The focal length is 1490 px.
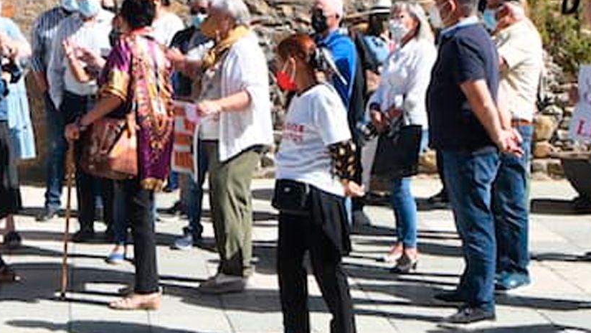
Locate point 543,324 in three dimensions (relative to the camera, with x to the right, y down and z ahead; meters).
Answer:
(1.28, 0.82, 7.75)

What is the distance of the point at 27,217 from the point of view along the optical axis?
11.0m

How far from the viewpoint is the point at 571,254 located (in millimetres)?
9871

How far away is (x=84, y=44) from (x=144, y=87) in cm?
252

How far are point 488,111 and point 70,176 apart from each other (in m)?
2.42

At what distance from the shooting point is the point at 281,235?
7030 millimetres

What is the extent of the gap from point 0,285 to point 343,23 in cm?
418

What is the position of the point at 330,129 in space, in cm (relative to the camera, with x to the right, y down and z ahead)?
(16, -17, 686)

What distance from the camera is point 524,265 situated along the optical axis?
8628 millimetres

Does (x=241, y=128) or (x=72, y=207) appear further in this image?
(x=72, y=207)

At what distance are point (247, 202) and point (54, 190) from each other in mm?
2887

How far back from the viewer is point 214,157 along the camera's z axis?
8400 mm

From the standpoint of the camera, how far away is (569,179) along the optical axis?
11842mm

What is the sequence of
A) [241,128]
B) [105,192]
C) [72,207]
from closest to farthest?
[241,128], [105,192], [72,207]

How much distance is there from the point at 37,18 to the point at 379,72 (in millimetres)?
3064

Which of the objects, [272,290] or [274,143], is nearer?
[272,290]

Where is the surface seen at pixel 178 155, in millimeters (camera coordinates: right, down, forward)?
(-689, -65, 8748)

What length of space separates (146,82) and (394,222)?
12.1 feet

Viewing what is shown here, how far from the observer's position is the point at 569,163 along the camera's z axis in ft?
38.0

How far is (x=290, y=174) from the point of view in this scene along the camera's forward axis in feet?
22.8

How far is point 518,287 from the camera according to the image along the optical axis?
8.63m

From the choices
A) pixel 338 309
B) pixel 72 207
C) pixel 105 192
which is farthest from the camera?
pixel 72 207
